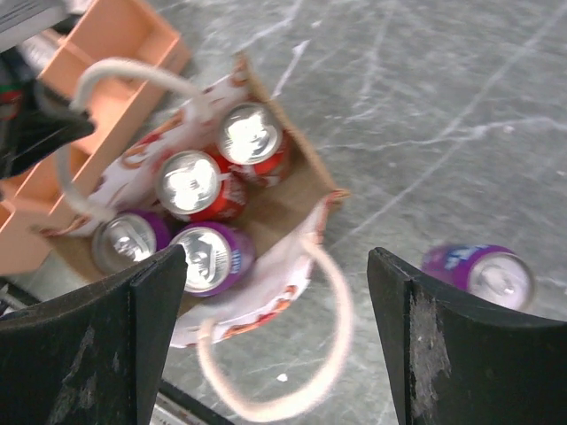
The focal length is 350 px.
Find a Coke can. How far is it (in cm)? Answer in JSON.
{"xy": [198, 189], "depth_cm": 29.4}
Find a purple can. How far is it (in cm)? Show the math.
Location: (219, 251)
Edge pixels: (205, 222), (226, 288)
Size in the image = √((226 − 205)² + (288 − 222)²) = 69 px
Real size ≈ 6.0 cm
Distance from the camera = focal length × real size ÷ size in the image = 350 × 6.0 ÷ 69 = 30.4 cm
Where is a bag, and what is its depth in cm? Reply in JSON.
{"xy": [284, 217], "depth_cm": 40.4}
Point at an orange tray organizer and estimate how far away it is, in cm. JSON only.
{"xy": [122, 28], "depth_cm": 38.6}
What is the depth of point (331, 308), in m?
0.395
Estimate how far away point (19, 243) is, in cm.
35.9
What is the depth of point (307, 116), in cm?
41.3
